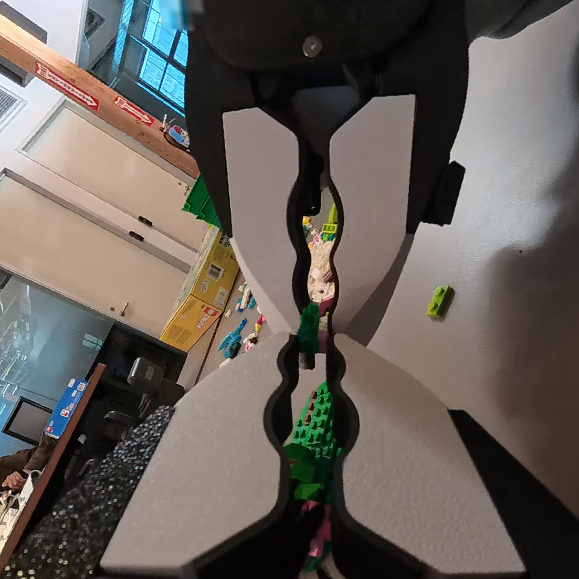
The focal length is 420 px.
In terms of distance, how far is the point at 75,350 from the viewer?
397.2 centimetres

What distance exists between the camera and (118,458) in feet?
0.258

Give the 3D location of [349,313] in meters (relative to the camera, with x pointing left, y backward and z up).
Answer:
(-0.021, -0.146, -0.010)

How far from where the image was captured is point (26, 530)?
1.402m

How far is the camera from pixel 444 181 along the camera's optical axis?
0.152m

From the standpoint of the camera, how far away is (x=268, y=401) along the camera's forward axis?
94 millimetres

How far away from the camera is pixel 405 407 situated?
0.298 ft

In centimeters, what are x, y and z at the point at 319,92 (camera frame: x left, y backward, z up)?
(-1.2, -16.4, 6.6)

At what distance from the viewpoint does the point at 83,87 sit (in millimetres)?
3655

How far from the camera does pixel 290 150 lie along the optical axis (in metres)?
0.152

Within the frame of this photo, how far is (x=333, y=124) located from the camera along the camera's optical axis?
0.169 metres
